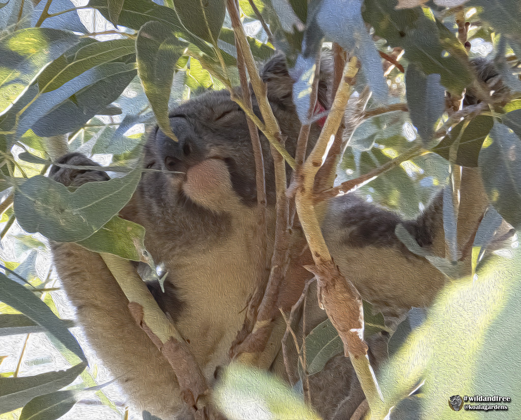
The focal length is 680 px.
(1) Judging by the image, how wide do you think the green leaf located at (71,206) is? Give it in centimetres. No need to be exact.
Solution: Just about 5 centimeters.
(2) What's the camera's distance to the gum tree branch located at (324,263)? Give it in centimetres. No need to be exact.
Solution: I'd estimate 55 centimeters.
(3) I want to know how far the green leaf located at (71,206) is from the gum tree branch located at (324,263). Give it in centimetres. No need to be exact.
Solution: I get 21 centimeters.
(4) how far away is the green leaf located at (71,206) from the camera in this shot
Give it in centimetres. No need to be exact.
Solution: That's 56 centimeters.
